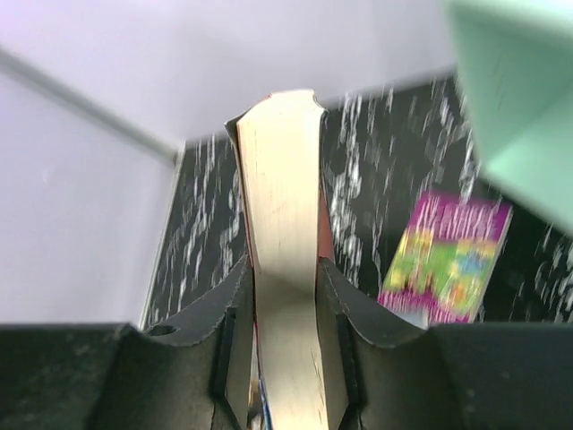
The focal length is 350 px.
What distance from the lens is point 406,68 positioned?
61.7cm

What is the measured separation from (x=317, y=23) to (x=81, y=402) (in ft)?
1.998

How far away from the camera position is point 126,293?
90.0 centimetres

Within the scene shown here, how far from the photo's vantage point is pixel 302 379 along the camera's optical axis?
0.485ft

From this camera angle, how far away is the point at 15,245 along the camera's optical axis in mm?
710

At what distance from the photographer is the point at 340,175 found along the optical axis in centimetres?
69.8

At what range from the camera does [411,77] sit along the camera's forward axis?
25.12 inches

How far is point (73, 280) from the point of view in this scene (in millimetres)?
798

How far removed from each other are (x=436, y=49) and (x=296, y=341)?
590 mm

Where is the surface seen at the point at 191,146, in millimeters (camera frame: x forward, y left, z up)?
(961, 272, 199)

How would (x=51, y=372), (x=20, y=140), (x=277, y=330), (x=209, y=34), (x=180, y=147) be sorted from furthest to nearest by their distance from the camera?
1. (x=180, y=147)
2. (x=20, y=140)
3. (x=209, y=34)
4. (x=277, y=330)
5. (x=51, y=372)

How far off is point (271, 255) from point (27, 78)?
2.940 feet

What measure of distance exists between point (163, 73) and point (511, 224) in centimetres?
66.8

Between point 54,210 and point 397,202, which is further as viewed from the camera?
point 54,210

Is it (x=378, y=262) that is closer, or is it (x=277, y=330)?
(x=277, y=330)

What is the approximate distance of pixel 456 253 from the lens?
525 mm

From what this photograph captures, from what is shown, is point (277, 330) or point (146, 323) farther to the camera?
point (146, 323)

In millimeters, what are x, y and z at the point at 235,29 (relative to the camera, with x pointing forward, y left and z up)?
(570, 89, 311)

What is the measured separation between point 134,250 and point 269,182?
919 mm

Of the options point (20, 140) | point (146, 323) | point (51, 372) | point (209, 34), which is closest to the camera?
point (51, 372)

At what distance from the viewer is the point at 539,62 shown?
0.395 m

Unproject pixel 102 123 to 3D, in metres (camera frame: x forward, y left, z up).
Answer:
(0.880, 0.475, 0.242)

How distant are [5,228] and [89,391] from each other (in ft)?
2.842
